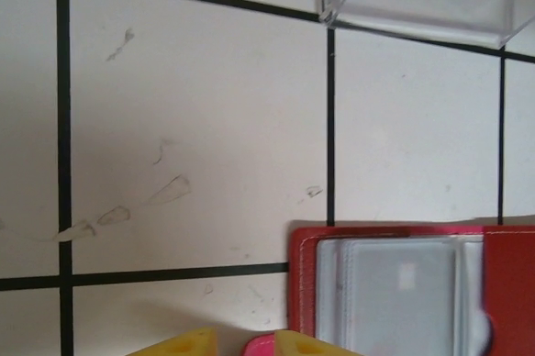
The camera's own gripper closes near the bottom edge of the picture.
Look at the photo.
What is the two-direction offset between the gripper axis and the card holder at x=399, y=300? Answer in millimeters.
right by 65 mm, down by 26 mm
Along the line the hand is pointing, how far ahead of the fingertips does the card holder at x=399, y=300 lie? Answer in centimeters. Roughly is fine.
5 cm
